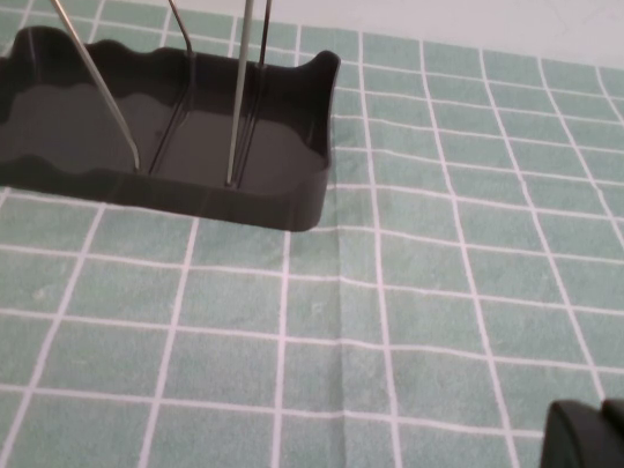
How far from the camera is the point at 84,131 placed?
15.83 inches

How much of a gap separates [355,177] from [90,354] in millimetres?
182

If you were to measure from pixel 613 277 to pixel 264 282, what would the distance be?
18.2 centimetres

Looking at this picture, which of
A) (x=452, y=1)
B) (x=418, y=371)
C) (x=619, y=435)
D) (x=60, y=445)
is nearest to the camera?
(x=619, y=435)

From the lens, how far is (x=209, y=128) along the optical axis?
0.418 meters

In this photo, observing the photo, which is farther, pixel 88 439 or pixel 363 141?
pixel 363 141

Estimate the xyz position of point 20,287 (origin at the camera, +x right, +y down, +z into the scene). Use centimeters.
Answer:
(-12.4, 2.3, 30.0)

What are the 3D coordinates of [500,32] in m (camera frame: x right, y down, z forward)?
(0.144, -0.153, 0.545)

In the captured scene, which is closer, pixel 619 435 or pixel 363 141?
pixel 619 435

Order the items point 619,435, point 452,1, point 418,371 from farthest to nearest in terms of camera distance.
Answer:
point 452,1
point 418,371
point 619,435

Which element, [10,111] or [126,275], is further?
[10,111]

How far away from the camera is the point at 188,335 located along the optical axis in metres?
0.293

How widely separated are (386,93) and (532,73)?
0.420 ft

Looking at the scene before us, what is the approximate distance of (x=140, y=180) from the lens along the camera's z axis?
1.125ft

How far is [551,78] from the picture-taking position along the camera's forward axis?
0.530 metres

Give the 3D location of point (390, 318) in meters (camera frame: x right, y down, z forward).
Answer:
(0.036, 0.038, 0.317)

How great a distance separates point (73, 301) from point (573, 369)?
0.220 m

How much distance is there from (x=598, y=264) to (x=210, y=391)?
218 mm

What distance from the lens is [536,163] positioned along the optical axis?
437 millimetres

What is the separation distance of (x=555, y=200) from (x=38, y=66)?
319 mm

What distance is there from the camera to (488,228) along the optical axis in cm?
37.9

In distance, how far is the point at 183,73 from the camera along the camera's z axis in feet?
1.465

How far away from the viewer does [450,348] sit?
0.309 m
